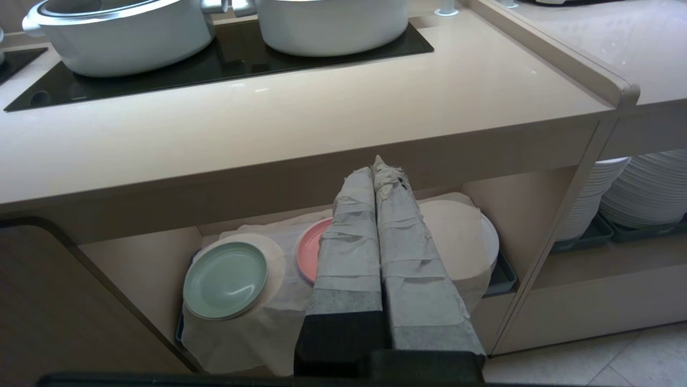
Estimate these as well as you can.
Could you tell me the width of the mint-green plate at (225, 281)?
The mint-green plate at (225, 281): about 18.9 cm.
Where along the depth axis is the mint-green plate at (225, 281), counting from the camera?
Around 78.7 cm.
